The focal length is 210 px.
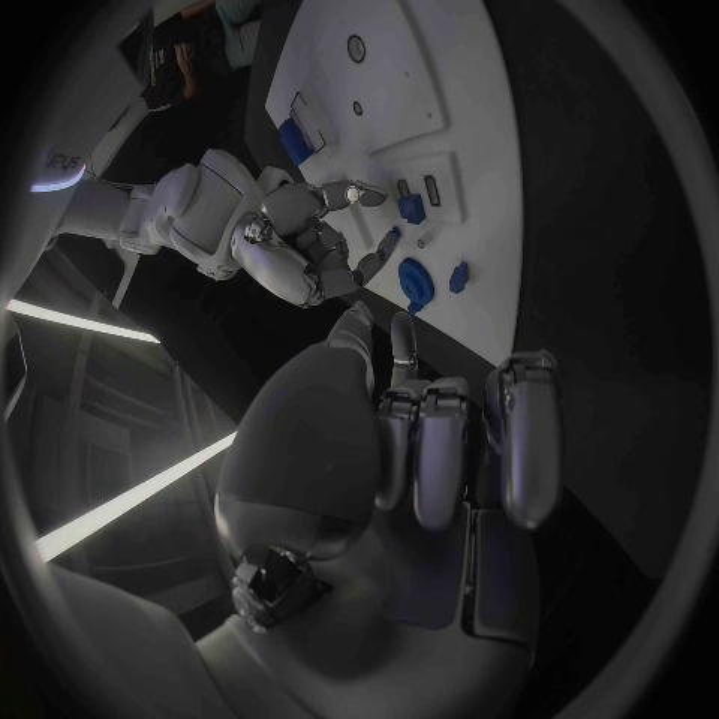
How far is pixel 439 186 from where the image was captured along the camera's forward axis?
0.454ft

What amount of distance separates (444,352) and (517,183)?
0.263 metres

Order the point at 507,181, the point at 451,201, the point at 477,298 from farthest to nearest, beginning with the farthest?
the point at 477,298 → the point at 451,201 → the point at 507,181

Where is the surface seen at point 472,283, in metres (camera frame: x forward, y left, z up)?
(0.189, -0.118, 0.065)

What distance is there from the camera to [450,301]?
0.790ft

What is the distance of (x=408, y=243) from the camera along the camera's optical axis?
23.8 centimetres

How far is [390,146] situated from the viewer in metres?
0.145

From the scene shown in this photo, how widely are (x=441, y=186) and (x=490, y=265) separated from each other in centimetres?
7.3

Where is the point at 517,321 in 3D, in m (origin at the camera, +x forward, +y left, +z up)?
(0.168, -0.159, 0.032)

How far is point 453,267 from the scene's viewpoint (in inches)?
7.85

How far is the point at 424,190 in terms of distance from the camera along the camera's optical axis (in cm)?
15.4

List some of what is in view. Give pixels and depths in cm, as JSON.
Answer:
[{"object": "gear", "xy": [418, 279], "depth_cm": 25.1}]

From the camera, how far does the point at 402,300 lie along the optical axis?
354mm

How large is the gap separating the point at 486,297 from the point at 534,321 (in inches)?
2.11

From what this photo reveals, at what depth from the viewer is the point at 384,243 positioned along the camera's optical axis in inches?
8.99

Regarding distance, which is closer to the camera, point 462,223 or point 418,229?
point 462,223

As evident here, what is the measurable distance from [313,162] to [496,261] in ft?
1.005
